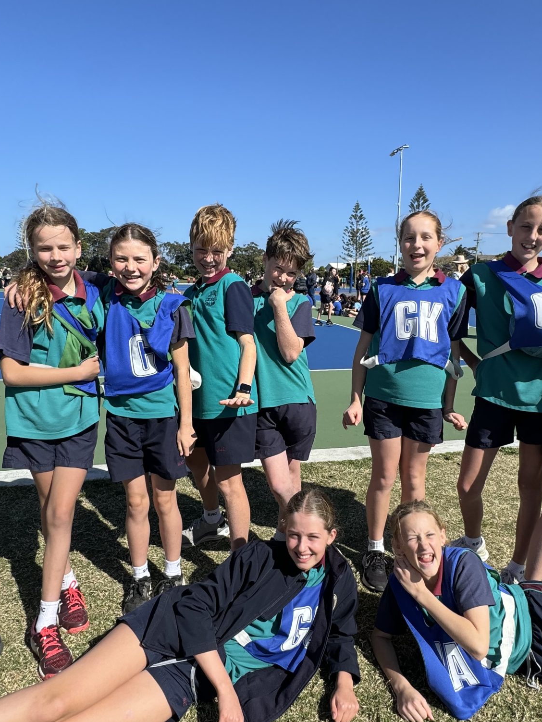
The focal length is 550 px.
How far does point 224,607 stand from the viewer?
2.15 meters

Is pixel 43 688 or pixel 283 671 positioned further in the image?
pixel 283 671

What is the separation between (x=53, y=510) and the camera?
2584 millimetres

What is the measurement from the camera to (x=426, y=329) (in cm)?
291

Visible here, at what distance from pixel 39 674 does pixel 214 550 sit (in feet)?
4.30

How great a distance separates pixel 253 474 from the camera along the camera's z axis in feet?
15.7

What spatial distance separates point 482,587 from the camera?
210 cm

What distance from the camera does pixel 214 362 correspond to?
294 cm

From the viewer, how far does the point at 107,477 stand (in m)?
4.64

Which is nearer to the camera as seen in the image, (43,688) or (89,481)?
(43,688)

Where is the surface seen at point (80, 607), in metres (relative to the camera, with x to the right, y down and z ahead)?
(-0.96, 1.25, 2.78)

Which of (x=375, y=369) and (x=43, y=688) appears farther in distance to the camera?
(x=375, y=369)

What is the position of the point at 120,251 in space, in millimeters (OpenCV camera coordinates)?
(-717, -518, 2665)

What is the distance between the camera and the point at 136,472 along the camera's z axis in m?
2.84

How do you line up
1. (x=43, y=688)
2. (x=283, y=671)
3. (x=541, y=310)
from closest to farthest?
(x=43, y=688), (x=283, y=671), (x=541, y=310)

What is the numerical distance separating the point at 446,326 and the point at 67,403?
77.5 inches

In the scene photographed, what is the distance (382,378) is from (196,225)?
4.21ft

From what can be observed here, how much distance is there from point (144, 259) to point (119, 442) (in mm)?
918

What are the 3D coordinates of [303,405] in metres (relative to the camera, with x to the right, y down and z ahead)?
(0.20, 0.26, 3.22)

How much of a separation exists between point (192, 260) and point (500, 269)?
163 centimetres

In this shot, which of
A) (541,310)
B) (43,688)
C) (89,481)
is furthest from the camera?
(89,481)

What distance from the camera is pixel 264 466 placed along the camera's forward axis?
10.4ft

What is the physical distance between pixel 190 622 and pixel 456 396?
6.48m
